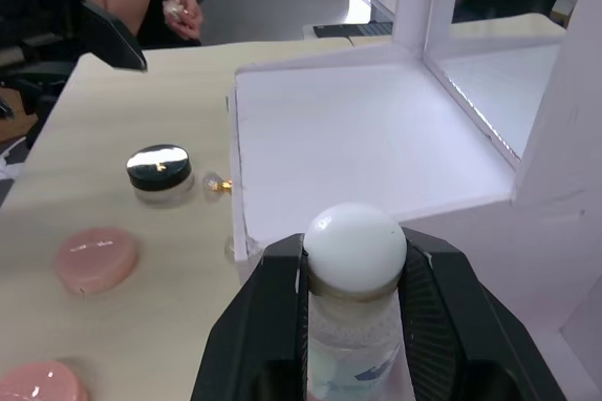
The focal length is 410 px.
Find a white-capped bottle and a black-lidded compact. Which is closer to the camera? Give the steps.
White-capped bottle: pixel (356, 251), depth ≈ 8.4 cm
Black-lidded compact: pixel (160, 172), depth ≈ 34.8 cm
Comparison: 8.4 < 34.8
Closer to the camera: white-capped bottle
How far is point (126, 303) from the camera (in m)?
0.282
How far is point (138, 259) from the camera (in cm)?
31.0
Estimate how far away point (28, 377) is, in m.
0.233
